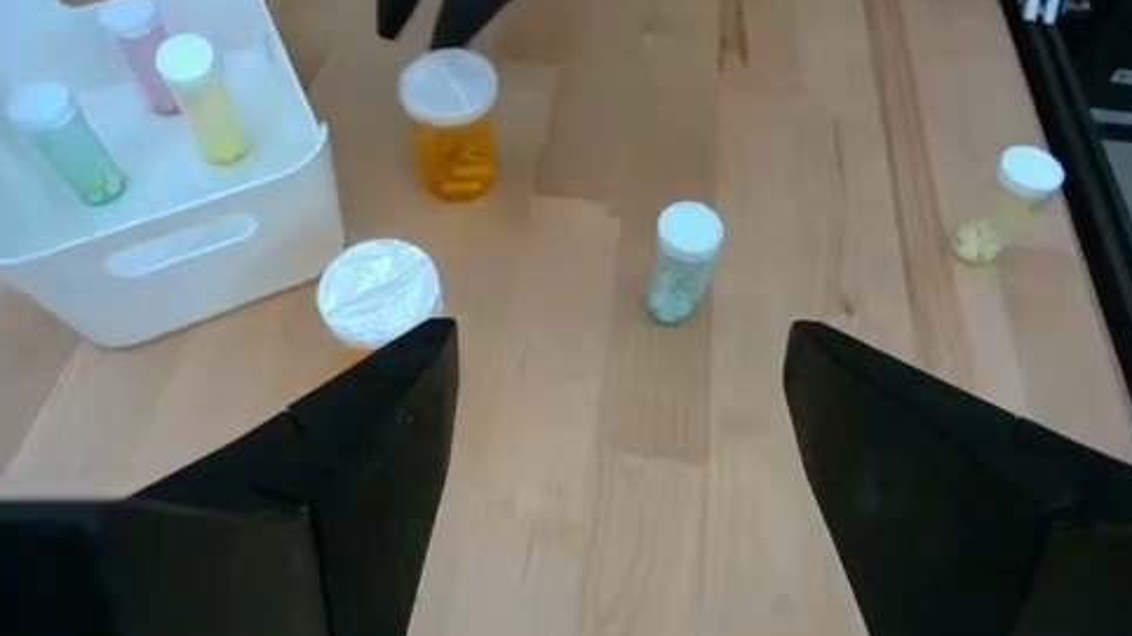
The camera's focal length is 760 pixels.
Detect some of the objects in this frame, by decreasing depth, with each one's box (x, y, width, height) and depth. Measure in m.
clear yellow vial: [155, 33, 94, 131], 0.351 m
small green bottle: [7, 82, 120, 125], 0.335 m
clear yellow vial: [951, 146, 113, 119], 0.333 m
small green bottle: [646, 202, 77, 124], 0.310 m

